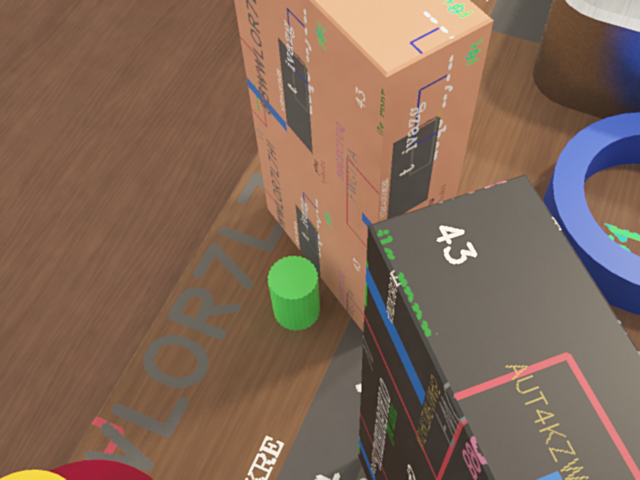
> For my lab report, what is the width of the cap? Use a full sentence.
Side to side, the width of the cap is about 2.0 cm.
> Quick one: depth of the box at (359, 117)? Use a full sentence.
The box at (359, 117) is at a depth of 22.6 cm.
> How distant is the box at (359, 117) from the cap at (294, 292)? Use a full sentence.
Taking depth into account, the cap at (294, 292) and the box at (359, 117) are 11.5 cm apart.
